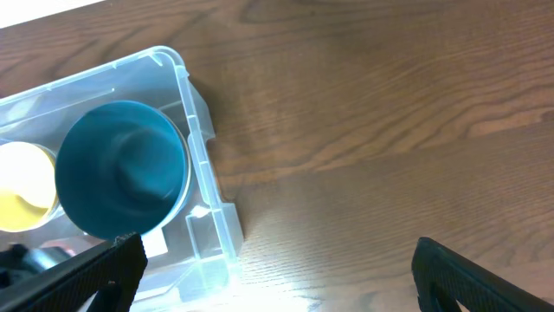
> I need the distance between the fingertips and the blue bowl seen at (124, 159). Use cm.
37.0 cm
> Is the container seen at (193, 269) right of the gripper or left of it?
left
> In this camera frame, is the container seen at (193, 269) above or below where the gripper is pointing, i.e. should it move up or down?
down
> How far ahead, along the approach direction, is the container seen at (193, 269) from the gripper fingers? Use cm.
23.0 cm
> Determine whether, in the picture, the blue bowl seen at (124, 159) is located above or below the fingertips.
above
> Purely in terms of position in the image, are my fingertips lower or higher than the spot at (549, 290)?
higher
